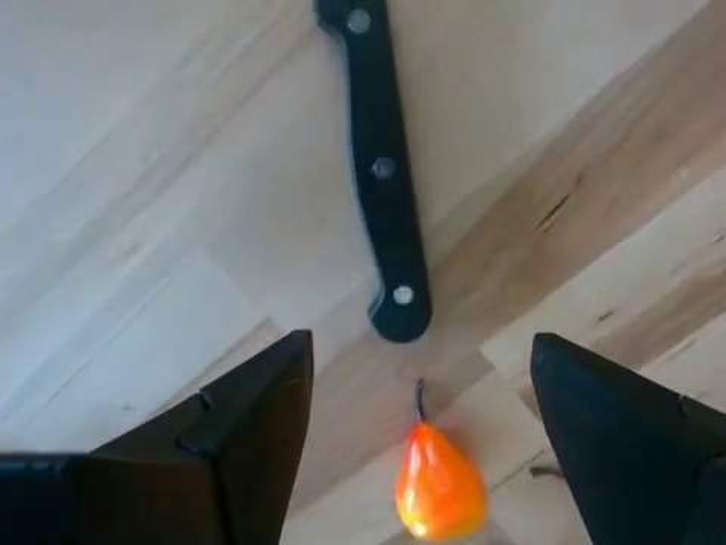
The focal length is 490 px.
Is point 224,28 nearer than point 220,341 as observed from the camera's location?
Yes

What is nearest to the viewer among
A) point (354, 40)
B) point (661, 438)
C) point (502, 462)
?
point (661, 438)

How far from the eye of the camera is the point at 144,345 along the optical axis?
6.86 inches

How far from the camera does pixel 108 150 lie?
156 millimetres

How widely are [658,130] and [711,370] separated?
0.090 meters

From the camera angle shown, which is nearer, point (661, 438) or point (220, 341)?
point (661, 438)

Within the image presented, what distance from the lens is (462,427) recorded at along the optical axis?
0.181m

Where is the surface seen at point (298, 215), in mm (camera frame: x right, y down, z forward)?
(-21, -18, 161)

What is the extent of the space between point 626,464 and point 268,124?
0.427ft

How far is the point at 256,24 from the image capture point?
14.5cm

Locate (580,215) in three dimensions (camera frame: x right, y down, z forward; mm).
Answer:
(71, -19, 158)

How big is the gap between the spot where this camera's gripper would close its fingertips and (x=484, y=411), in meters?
0.083

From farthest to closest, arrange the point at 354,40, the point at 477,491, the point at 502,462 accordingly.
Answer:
the point at 502,462
the point at 477,491
the point at 354,40

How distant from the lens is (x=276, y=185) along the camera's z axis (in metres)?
0.158

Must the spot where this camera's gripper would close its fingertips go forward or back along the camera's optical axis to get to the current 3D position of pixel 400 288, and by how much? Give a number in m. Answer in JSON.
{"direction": "forward", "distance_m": 0.049}

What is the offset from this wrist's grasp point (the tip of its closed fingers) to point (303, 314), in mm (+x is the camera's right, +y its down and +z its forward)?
(-34, -6, 61)

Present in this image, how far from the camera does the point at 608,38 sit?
0.471 feet

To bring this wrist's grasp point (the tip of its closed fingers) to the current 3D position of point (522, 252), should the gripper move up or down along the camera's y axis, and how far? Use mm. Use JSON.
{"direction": "up", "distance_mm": 27}

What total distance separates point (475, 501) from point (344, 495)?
55 mm

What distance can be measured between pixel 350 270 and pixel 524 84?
0.080m

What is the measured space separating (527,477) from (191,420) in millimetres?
159

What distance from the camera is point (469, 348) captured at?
172 millimetres

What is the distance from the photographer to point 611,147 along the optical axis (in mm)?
152

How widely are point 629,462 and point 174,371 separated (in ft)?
0.496

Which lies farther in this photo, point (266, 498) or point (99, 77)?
point (99, 77)

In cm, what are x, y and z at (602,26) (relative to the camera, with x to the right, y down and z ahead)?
(7.1, -7.3, 14.3)

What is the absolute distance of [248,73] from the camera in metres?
0.149
